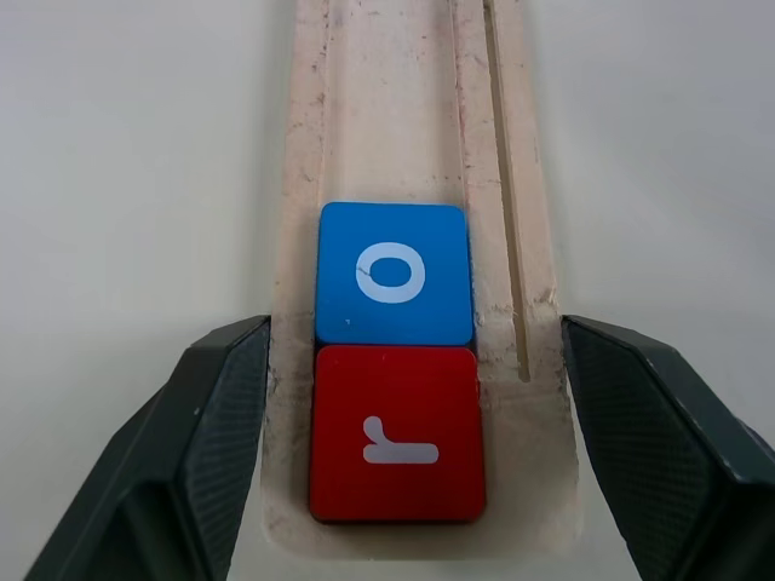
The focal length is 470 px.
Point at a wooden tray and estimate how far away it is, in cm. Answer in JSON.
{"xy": [413, 99], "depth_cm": 11.9}
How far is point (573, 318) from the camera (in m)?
0.095
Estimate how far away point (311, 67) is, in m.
0.121
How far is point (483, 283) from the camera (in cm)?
10.1
